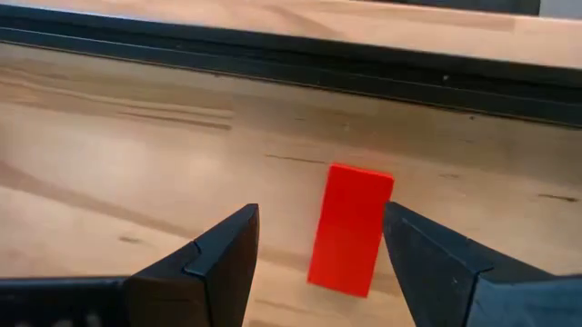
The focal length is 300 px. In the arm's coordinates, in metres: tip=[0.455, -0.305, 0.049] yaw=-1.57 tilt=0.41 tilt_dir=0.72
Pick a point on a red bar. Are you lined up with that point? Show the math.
Red bar: at (350, 230)
Going straight down, the gripper lands at: (337, 200)
Error right in the picture ≈ 0.006 m
Error up in the picture ≈ -0.014 m
Picture right, in the arm's axes = (cos(yaw), sin(yaw)) = (cos(-1.57), sin(-1.57)) = (0.001, -1.000)
Picture up, in the arm's axes = (-sin(yaw), cos(yaw)) = (1.000, 0.001)
Move = error right × picture right + error up × picture up = 0.006 × (0.001, -1.000) + (-0.014) × (1.000, 0.001) = (-0.014, -0.006) m
Goal = tip + move = (0.455, -0.305) + (-0.014, -0.006) = (0.441, -0.311) m
Length of the move = √((-0.014)² + (-0.006)²) = 0.015 m
Lined up (within 0.02 m)? 0.015 < 0.02, so yes
